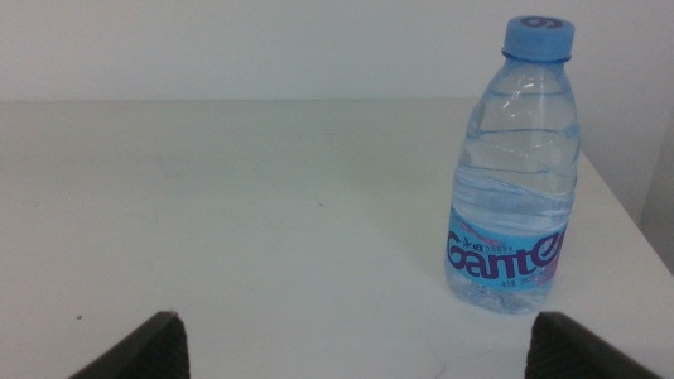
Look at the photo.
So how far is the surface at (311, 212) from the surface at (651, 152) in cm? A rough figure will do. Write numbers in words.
Forty-six centimetres
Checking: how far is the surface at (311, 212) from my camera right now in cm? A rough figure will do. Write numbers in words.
Forty-four centimetres
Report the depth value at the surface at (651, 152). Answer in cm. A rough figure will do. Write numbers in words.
Sixty-eight centimetres
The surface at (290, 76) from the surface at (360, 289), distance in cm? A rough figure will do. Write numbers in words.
Thirty-three centimetres
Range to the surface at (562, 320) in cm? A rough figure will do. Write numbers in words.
Eleven centimetres
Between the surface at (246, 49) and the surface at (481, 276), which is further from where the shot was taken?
The surface at (246, 49)
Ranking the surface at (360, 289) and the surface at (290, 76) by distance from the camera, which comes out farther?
The surface at (290, 76)
